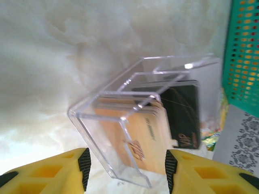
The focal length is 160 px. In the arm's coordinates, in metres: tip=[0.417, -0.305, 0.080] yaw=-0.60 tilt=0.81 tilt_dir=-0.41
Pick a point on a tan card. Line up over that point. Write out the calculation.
Tan card: pixel (149, 137)
Going straight down, the gripper lands at: (76, 123)
Gap right in the picture ≈ 0.037 m
Gap up in the picture ≈ -0.008 m
Picture right, in the arm's axes = (cos(yaw), sin(yaw)) = (cos(-0.60), sin(-0.60)) = (0.825, -0.565)
Picture up, in the arm's axes = (-sin(yaw), cos(yaw)) = (0.565, 0.825)
Move = gap right · picture right + gap up · picture up = 0.037 · (0.825, -0.565) + (-0.008) · (0.565, 0.825) = (0.026, -0.028) m
Goal = tip + move = (0.417, -0.305) + (0.026, -0.028) = (0.443, -0.333) m
Distance to move = √(0.026² + (-0.028)²) = 0.038 m
Lined up before the move (within 0.02 m)? 0.038 ≥ 0.02, so no
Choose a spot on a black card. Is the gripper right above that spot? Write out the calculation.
Black card: pixel (182, 117)
Going straight down, the gripper lands at: (76, 123)
Gap right in the picture ≈ 0.073 m
Gap up in the picture ≈ 0.001 m
Picture right, in the arm's axes = (cos(yaw), sin(yaw)) = (cos(-0.60), sin(-0.60)) = (0.825, -0.565)
Picture up, in the arm's axes = (-sin(yaw), cos(yaw)) = (0.565, 0.825)
Move = gap right · picture right + gap up · picture up = 0.073 · (0.825, -0.565) + 0.001 · (0.565, 0.825) = (0.061, -0.040) m
Goal = tip + move = (0.417, -0.305) + (0.061, -0.040) = (0.478, -0.345) m
Distance to move = √(0.061² + (-0.040)²) = 0.073 m
Lined up (within 0.02 m)? 0.073 ≥ 0.02, so no
